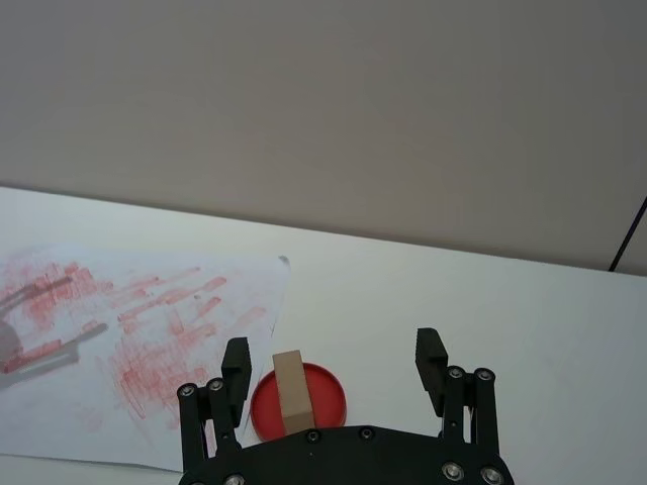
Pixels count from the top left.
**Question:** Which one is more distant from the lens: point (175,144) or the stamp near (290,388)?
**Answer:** Point (175,144), by depth.

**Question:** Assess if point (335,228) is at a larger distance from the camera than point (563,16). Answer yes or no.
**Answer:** Yes

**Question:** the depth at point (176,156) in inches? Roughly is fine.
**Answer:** Roughly 17 inches.

